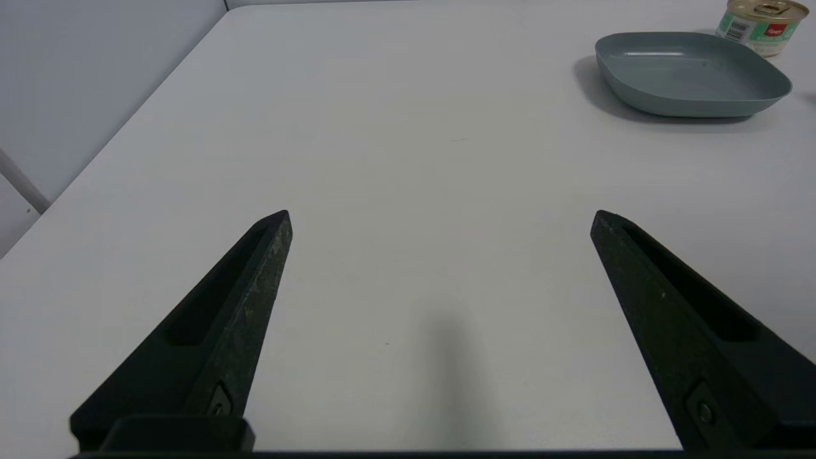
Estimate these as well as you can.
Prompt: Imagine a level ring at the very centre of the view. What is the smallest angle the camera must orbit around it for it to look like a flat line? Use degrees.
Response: 45

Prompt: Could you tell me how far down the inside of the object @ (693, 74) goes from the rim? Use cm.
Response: 2.0

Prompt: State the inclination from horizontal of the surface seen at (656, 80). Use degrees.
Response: 1

